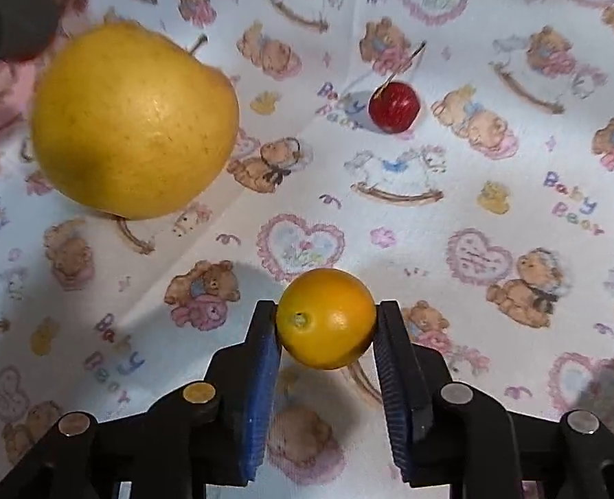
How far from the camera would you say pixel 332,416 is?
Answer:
137 mm.
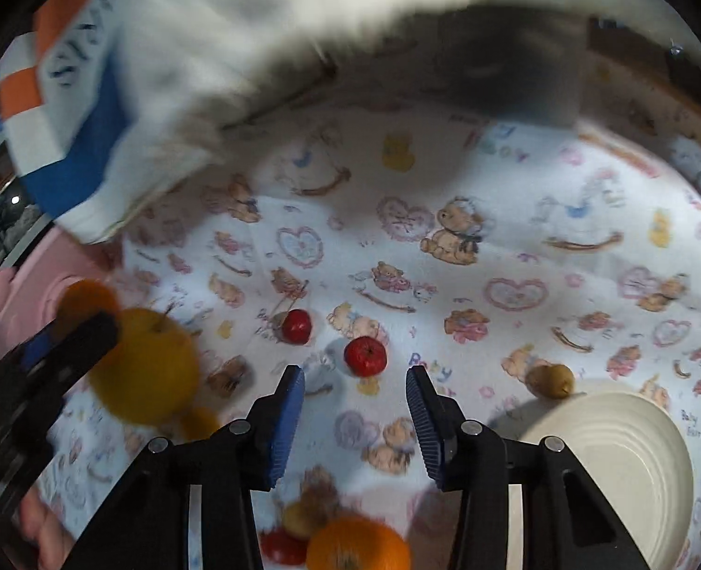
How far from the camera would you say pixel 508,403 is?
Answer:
152 mm.
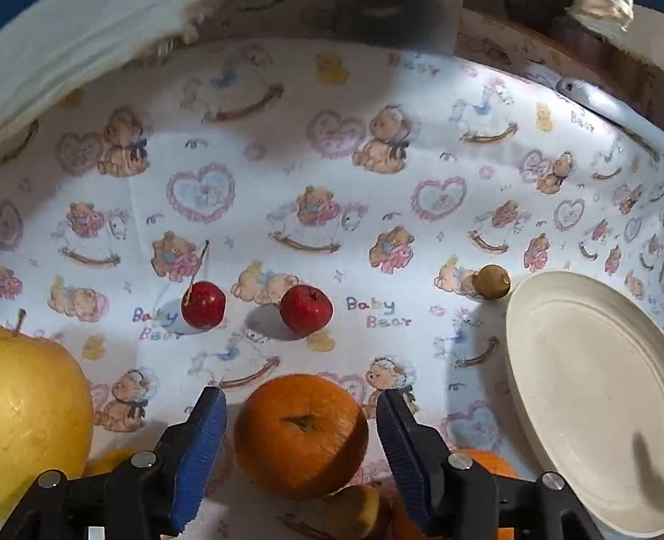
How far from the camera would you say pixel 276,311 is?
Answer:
192 mm.
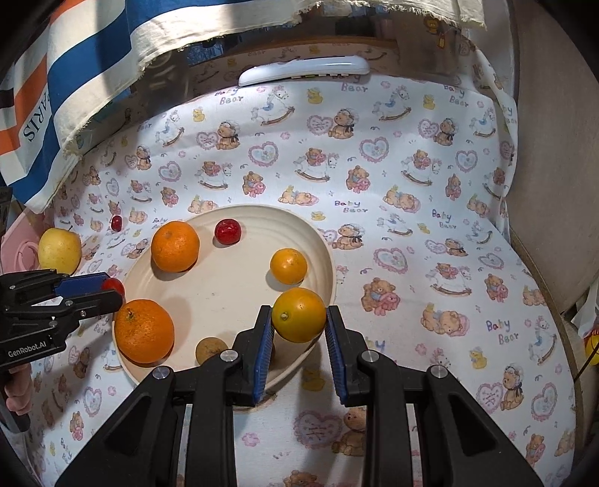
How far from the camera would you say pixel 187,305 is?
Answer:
176 mm.
